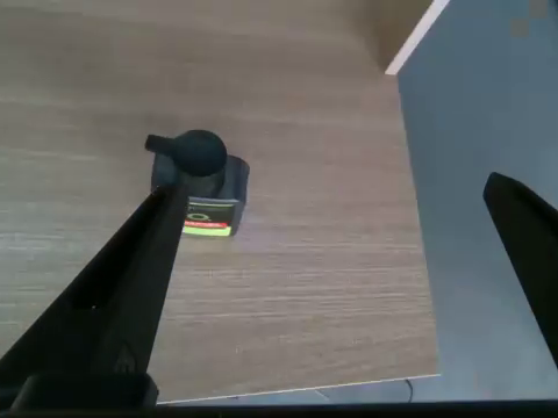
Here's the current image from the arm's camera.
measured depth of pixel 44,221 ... 0.314 m
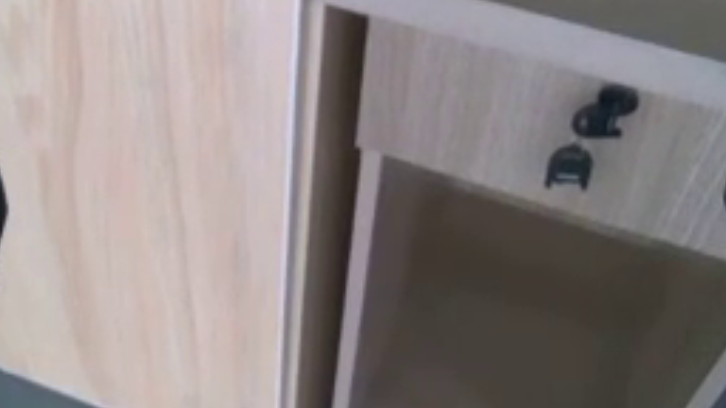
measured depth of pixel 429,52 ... 0.519 m
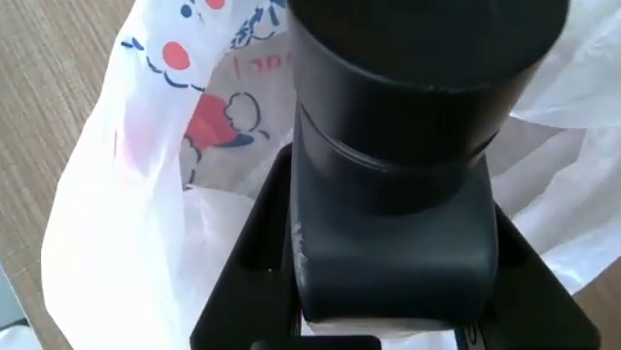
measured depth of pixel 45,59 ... 0.236 m
